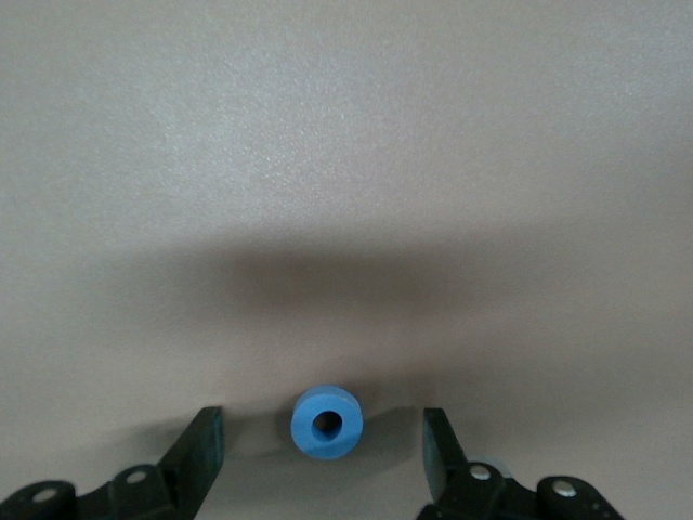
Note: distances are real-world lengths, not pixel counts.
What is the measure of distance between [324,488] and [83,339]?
10.1 centimetres

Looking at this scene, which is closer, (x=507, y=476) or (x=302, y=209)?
(x=302, y=209)

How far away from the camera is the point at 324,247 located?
144 millimetres

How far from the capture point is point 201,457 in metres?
0.132

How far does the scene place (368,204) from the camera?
144 millimetres

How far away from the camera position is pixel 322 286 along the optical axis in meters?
0.147

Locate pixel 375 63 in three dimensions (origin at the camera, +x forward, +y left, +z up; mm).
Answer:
(137, -8, 66)

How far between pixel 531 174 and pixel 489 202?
0.058 ft

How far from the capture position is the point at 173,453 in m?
0.121

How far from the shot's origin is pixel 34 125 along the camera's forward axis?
0.130 m

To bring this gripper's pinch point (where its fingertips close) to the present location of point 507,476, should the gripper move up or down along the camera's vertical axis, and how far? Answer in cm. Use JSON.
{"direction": "down", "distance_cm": 2.0}

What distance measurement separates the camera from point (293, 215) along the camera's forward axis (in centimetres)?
14.2

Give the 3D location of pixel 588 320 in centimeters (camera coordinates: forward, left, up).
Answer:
(15.7, -9.0, -2.1)

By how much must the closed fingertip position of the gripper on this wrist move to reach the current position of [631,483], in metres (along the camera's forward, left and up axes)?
(0.004, -0.124, -0.026)

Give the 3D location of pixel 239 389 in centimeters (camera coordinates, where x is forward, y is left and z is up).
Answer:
(14.8, 3.9, -4.4)

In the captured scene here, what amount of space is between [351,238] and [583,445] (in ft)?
0.403

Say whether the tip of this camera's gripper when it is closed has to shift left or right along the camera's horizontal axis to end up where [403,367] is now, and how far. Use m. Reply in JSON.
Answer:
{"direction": "right", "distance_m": 0.030}

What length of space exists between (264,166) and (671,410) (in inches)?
7.16

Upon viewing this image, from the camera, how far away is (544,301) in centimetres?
15.4

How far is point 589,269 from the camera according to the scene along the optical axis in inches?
6.07

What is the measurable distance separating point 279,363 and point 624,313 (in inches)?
5.13

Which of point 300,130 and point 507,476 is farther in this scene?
point 507,476

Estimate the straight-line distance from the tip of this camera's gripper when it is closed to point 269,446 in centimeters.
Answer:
2.3
